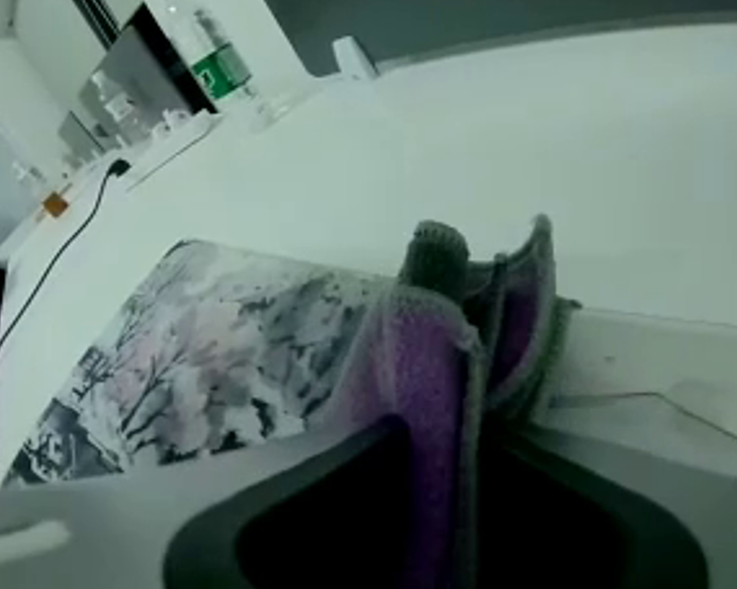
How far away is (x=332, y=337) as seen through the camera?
0.194 metres

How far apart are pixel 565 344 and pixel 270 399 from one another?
0.135 metres

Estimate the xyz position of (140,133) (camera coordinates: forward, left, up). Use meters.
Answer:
(0.861, 0.568, 0.369)

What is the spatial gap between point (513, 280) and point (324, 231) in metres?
0.168

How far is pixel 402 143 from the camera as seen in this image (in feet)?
0.933

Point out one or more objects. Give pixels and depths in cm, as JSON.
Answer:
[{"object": "purple cloth", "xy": [422, 412], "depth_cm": 10.4}]

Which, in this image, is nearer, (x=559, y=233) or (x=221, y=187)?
(x=559, y=233)

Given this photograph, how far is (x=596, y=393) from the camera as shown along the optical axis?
115 mm

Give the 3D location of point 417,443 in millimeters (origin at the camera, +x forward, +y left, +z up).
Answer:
(103, -12, -40)

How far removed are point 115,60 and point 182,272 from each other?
2.580 feet

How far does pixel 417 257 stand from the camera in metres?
0.116

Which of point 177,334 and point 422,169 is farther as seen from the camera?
point 177,334

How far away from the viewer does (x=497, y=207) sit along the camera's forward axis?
19.0 cm

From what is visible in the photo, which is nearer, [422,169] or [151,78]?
[422,169]

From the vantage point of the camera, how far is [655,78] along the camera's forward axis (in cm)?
18.6

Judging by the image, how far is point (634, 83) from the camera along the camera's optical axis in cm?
19.2

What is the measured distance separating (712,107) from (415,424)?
22.9 centimetres

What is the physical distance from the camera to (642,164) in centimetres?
15.5
